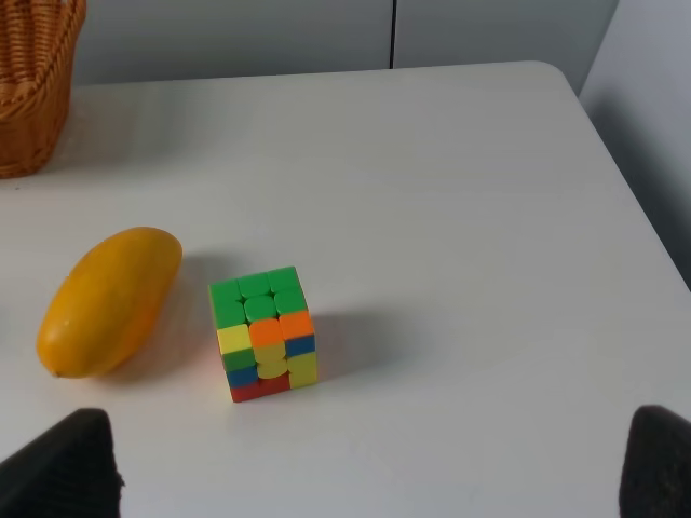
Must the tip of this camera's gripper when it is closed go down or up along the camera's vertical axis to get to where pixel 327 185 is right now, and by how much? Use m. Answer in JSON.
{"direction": "up", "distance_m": 0.095}

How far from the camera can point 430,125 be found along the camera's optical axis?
0.624 m

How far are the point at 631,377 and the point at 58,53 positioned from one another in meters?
0.507

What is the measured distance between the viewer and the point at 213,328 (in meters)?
0.467

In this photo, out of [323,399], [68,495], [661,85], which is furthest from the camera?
[661,85]

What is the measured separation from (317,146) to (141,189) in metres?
0.158

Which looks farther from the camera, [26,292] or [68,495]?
[26,292]

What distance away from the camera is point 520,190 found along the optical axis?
22.58 inches

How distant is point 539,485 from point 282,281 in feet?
0.652

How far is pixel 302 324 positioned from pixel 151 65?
479mm

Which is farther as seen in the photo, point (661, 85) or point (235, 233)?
point (661, 85)

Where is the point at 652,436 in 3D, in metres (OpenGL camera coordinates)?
(0.052, -0.030, -0.114)

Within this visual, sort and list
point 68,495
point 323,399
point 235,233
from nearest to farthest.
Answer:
point 68,495 < point 323,399 < point 235,233

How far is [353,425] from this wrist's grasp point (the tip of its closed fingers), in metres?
0.312

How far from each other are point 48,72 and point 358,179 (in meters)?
0.264

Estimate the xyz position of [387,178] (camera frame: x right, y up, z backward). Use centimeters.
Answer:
(3.4, 7.1, -57.5)

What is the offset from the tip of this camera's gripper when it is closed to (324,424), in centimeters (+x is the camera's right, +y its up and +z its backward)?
(-1.7, -7.6, -30.3)

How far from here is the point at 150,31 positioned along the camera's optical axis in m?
0.715

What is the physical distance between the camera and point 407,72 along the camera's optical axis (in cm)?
67.6

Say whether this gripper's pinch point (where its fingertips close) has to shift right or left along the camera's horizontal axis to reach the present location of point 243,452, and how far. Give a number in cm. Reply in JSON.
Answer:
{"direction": "left", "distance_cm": 6.7}

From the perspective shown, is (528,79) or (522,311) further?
(528,79)

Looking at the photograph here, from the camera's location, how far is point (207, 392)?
1.426 feet

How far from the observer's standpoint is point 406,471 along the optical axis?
40.4 centimetres

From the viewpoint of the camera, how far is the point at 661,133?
663 mm

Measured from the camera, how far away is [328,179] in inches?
22.47

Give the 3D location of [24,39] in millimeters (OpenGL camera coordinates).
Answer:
(-306, 209, -629)

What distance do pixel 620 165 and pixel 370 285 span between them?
1.304ft
